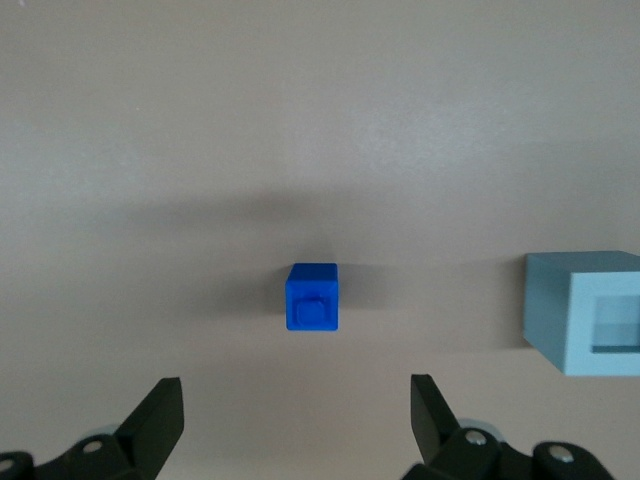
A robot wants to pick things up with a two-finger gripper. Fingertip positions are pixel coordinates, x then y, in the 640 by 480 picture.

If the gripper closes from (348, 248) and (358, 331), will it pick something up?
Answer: No

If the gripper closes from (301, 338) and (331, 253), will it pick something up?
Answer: Yes

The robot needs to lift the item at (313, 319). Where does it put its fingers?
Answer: [[277, 296], [350, 297]]

